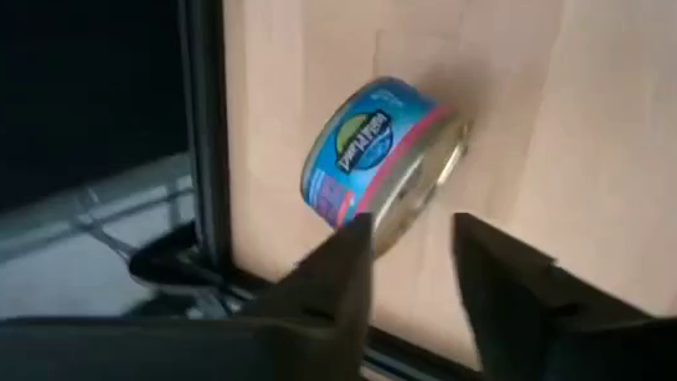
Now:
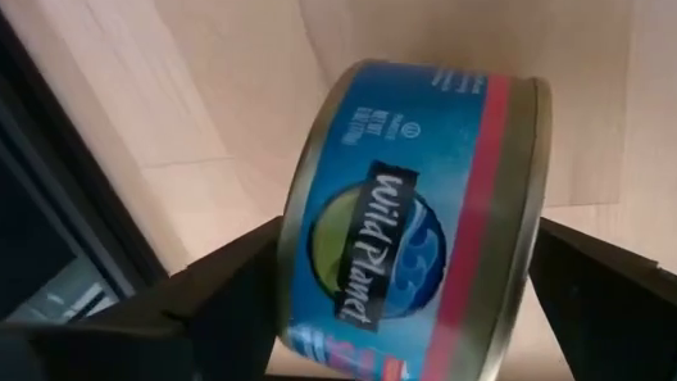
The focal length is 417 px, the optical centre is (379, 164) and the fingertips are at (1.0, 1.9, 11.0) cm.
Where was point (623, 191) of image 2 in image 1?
[515, 210]
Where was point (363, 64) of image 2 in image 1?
[392, 77]
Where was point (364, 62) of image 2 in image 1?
[393, 77]
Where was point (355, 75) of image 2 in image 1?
[387, 79]
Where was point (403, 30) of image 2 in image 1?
[421, 77]
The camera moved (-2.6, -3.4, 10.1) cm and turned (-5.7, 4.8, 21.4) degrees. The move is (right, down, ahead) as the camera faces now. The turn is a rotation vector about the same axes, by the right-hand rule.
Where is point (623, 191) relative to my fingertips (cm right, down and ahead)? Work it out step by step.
Same point in image 1: (515, 210)
Lens distortion: small
Without the rotation = (515, 210) rotated by (5.7, -4.8, -21.4) degrees = (478, 124)
Shift in x = 478 − 623 = -145 px
Pixels from centre = 478 − 379 = 99 px
Depth = (focal length × move right − pixels from centre × move ahead) ÷ shift = (417 × (-2.6) − 99 × 10.1) ÷ (-145) = (-1084.2 − 999.9) ÷ (-145) = -2084.1 ÷ (-145) = 14.4 cm
Right of the camera = (x − centre x) × depth ÷ focal length = (623 − 379) × 14.4 ÷ 417 = 8.4 cm
Down from the camera = (y − centre y) × depth ÷ focal length = (191 − 164) × 14.4 ÷ 417 = 0.9 cm
From the fingertips = (right, down, depth) − fingertips = (8.4, 0.9, 14.4) − (1.0, 1.9, 11.0) = (7.4, -1.0, 3.4) cm
If I closed now, would that point be between the fingertips? no
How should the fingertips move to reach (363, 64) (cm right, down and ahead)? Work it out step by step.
Same point in image 1: (392, 77)
Lens distortion: small
Without the rotation = (392, 77) rotated by (5.7, -4.8, -21.4) degrees = (316, 41)
Shift in x = 316 − 363 = -47 px
Pixels from centre = 316 − 379 = -63 px
Depth = (focal length × move right − pixels from centre × move ahead) ÷ shift = (417 × (-2.6) − (-63) × 10.1) ÷ (-47) = (-1084.2 − (-636.3)) ÷ (-47) = -447.9 ÷ (-47) = 9.5 cm
Right of the camera = (x − centre x) × depth ÷ focal length = (363 − 379) × 9.5 ÷ 417 = -0.4 cm
Down from the camera = (y − centre y) × depth ÷ focal length = (64 − 164) × 9.5 ÷ 417 = -2.3 cm
From the fingertips = (right, down, depth) − fingertips = (-0.4, -2.3, 9.5) − (1.0, 1.9, 11.0) = (-1.4, -4.2, -1.5) cm
If I closed now, would that point be between the fingertips? no
